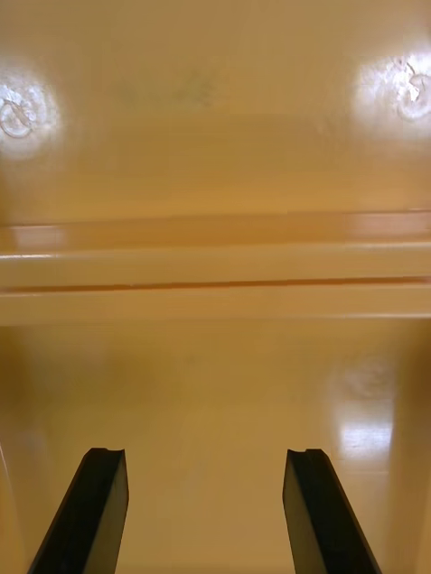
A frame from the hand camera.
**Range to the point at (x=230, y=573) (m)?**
0.278 m

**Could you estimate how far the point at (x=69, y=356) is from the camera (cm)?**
22.7 cm

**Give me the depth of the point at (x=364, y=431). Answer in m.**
0.240 m

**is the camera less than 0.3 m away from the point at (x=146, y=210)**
yes

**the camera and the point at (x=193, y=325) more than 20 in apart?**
no

